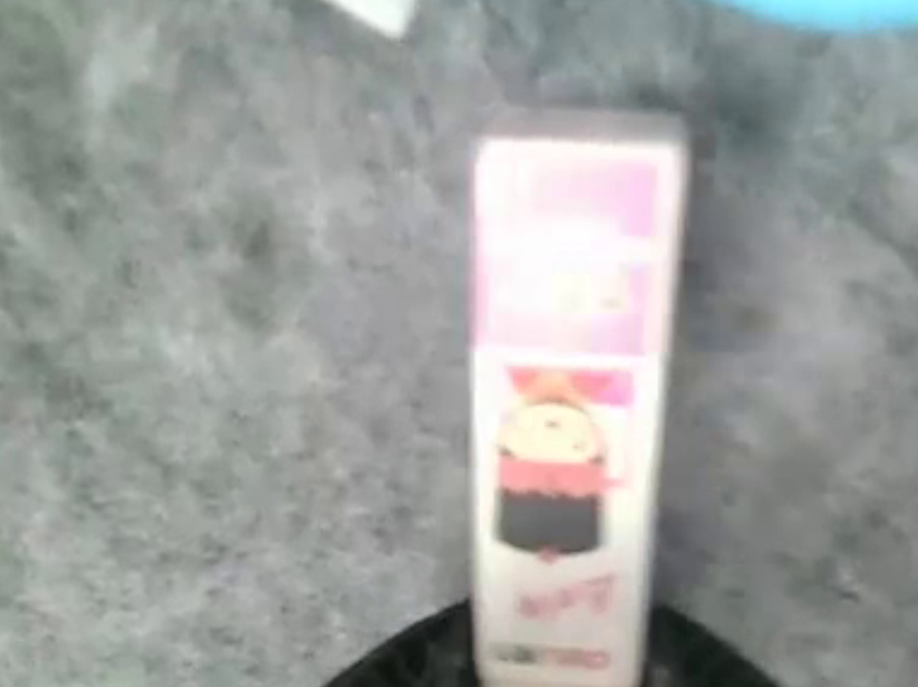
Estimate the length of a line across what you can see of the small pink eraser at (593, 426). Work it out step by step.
True size ≈ 1.6 cm
Opposite edges: (474, 418), (661, 431)
Apparent size = √((661 - 474)² + (431 - 418)²) = 187 px
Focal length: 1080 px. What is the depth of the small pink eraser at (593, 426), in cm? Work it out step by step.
Depth = focal length · true size / apparent size = 1080 · 1.6 / 187 = 9.2 cm
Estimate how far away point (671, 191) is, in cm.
8.5
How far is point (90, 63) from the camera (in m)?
0.097
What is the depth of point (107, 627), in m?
0.123
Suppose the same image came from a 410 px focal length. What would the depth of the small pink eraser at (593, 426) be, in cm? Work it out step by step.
Depth = focal length · true size / apparent size = 410 · 1.6 / 187 = 3.5 cm
